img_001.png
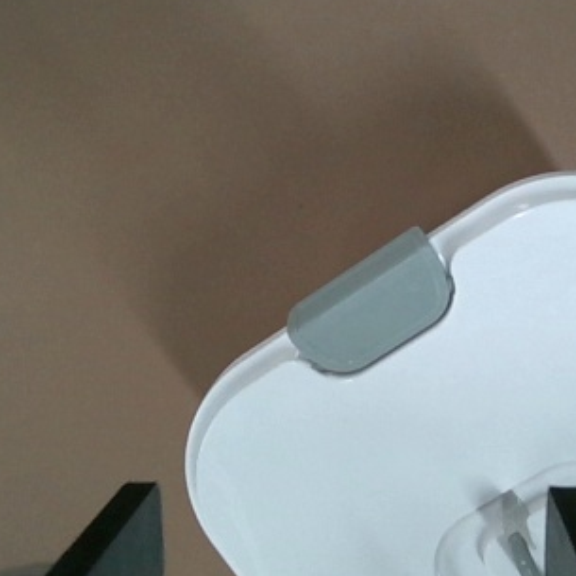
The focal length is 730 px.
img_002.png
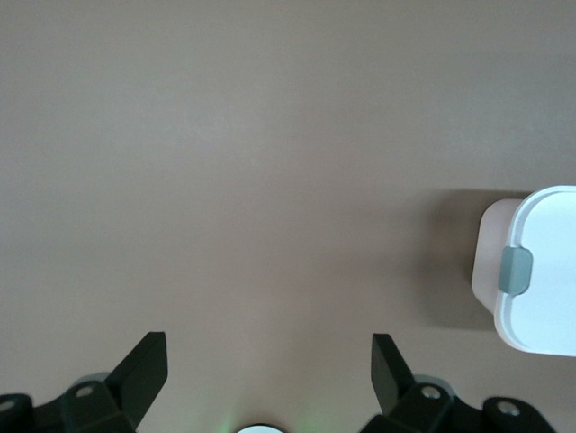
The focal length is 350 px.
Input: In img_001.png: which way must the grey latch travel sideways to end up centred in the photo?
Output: left
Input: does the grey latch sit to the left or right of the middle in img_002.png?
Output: right
